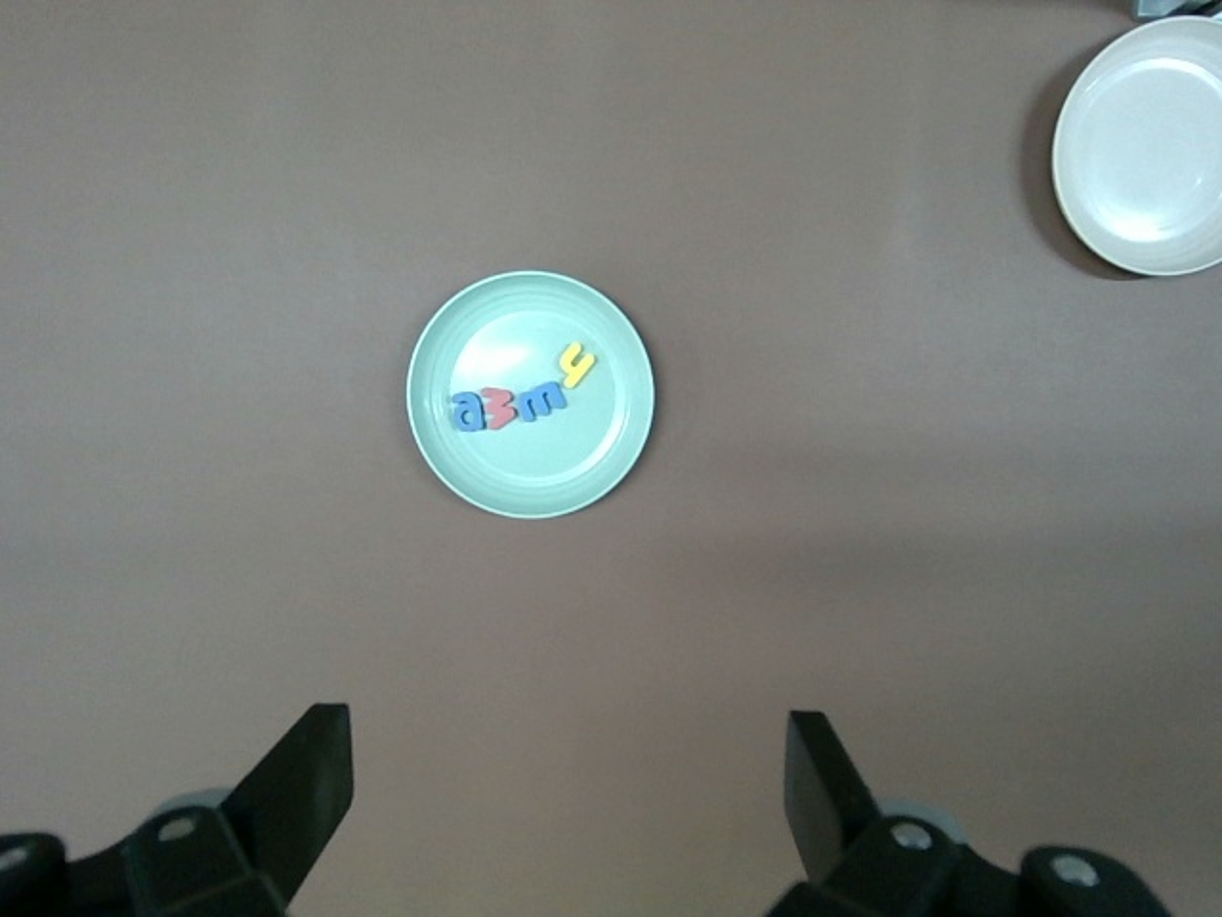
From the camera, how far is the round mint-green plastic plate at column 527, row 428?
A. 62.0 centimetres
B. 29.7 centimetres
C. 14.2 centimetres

A

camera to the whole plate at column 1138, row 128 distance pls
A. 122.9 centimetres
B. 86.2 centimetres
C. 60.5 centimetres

C

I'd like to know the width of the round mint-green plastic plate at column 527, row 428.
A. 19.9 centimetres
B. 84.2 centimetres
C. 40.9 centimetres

A

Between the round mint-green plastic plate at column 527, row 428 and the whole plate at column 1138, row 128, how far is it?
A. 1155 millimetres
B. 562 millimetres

B

